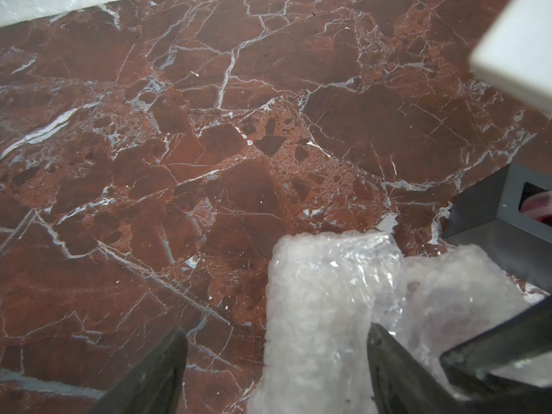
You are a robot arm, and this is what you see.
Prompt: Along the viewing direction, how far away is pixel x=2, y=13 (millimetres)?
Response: 333 mm, roughly.

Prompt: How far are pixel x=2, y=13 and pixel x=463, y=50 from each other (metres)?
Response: Approximately 0.618 m.

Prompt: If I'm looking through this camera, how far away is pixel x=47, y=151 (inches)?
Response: Approximately 9.7 in.

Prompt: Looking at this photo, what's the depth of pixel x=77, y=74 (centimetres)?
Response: Somewhere near 27.9 cm.

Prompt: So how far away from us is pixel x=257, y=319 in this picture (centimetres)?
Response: Estimated at 18.4 cm.

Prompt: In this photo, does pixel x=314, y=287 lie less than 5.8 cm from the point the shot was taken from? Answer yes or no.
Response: No.

